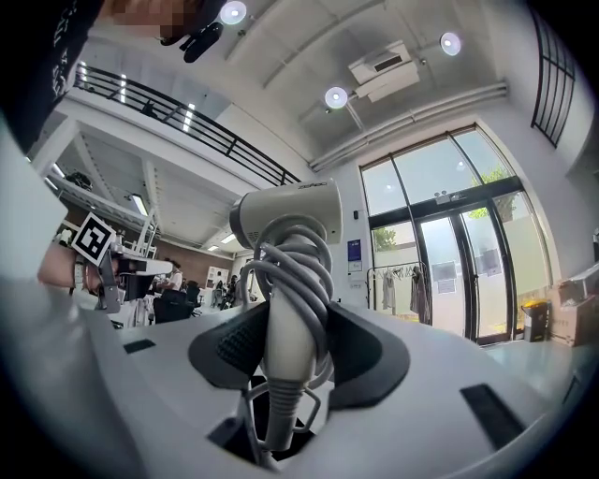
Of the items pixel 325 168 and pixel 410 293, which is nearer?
pixel 410 293

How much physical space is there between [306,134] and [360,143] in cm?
193.8

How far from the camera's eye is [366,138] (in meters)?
3.05

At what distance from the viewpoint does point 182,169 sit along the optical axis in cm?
146.6

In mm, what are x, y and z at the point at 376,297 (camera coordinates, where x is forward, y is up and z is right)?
(2396, -1193, 1467)

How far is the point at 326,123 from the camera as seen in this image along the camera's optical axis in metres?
3.78

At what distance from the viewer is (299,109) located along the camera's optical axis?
3.45m

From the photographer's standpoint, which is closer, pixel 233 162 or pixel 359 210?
pixel 233 162

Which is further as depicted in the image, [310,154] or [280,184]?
[310,154]

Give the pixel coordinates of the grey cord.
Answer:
(302, 268)

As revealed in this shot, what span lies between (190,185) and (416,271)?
4177 millimetres

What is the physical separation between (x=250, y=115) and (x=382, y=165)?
3.62 meters

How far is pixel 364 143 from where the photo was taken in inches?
122.91

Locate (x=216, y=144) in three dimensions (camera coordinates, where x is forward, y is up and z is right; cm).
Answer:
(209.8, 167.1, -152.5)

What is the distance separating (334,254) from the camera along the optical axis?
3.17m

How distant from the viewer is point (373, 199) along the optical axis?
311.7cm

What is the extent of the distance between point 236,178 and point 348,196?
261.4 cm

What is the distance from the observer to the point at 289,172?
3231mm
